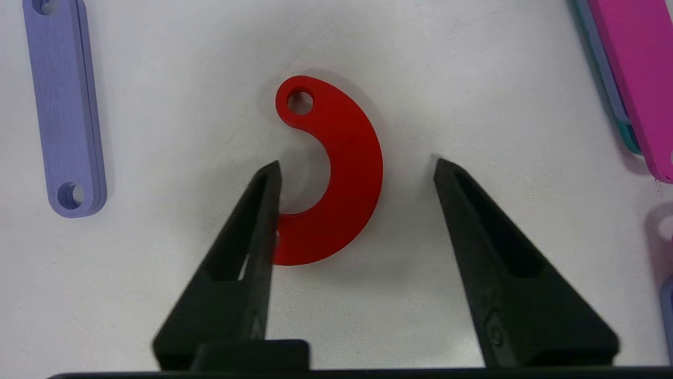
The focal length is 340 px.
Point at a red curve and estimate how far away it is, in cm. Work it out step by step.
Position in the image: (342, 174)
Edge pixels: (328, 256), (329, 83)
Size in the image = √((329 - 328)² + (256 - 83)²) = 173 px
True size ≈ 6.1 cm
Depth = focal length · true size / size in the image = 340 · 6.1 / 173 = 12.0 cm
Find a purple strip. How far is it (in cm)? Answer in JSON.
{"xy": [65, 111], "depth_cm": 12.4}
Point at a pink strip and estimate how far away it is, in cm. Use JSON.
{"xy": [638, 79], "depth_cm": 11.1}
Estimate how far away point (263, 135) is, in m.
0.128
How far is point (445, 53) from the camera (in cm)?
12.4
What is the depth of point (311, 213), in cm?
12.0
